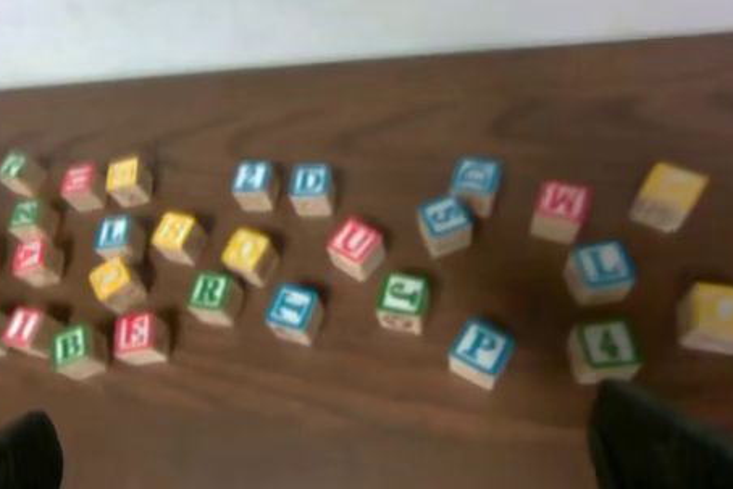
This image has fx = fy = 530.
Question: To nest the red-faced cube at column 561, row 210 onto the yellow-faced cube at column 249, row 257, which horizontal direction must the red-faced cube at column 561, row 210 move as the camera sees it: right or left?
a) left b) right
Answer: a

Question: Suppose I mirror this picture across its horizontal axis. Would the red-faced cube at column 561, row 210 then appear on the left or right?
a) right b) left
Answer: a

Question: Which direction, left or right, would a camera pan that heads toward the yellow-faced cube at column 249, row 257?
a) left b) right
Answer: a

